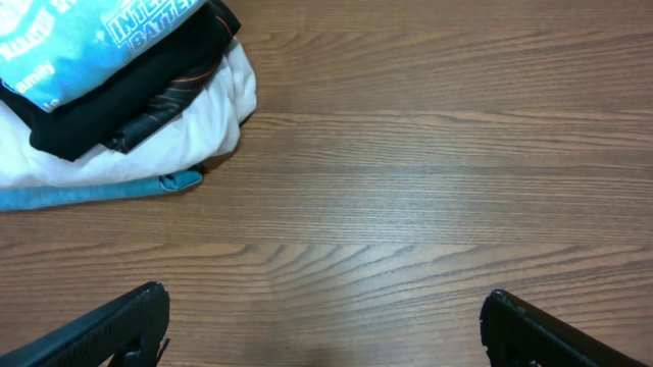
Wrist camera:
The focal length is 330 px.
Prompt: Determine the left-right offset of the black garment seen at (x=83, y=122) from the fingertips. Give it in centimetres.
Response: 21.4 centimetres to the left

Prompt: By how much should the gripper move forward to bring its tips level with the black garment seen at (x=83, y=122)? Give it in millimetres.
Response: 211 millimetres

